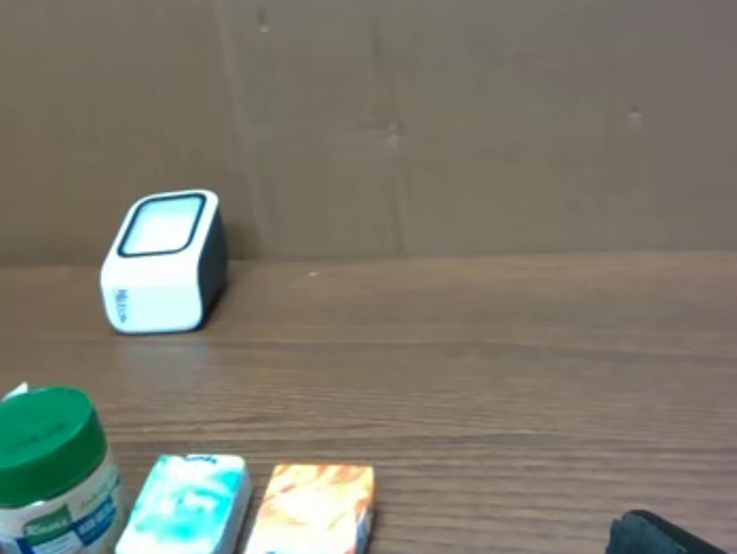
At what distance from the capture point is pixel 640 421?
15.55 inches

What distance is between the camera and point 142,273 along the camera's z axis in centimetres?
55.1

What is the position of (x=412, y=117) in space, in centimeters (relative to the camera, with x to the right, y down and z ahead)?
(3.6, -13.5, 59.6)

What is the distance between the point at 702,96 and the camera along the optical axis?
53.6cm

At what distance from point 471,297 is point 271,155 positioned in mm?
235

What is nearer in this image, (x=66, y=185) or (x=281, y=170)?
(x=281, y=170)

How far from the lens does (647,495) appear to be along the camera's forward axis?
34.4 centimetres

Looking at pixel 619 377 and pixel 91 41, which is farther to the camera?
pixel 91 41

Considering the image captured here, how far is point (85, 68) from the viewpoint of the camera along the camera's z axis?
2.168 feet

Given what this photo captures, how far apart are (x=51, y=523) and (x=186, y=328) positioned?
0.273 m

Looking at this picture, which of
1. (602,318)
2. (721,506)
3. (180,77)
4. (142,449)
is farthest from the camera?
(180,77)

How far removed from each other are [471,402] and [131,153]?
0.451 metres

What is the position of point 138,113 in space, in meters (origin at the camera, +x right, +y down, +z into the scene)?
(-0.230, -0.164, 0.665)

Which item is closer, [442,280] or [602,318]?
[602,318]

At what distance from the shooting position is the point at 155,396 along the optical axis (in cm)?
47.7

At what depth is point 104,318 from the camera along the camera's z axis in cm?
61.1

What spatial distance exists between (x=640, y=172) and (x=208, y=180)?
0.388 meters

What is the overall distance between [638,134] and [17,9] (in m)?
0.586

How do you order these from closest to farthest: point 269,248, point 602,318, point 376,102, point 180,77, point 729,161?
point 602,318 → point 729,161 → point 376,102 → point 180,77 → point 269,248

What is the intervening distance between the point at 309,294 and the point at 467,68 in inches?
8.93

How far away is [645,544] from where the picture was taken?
0.297 ft

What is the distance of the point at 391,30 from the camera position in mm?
568

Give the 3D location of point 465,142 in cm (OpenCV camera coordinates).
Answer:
(7.9, -11.2, 59.3)
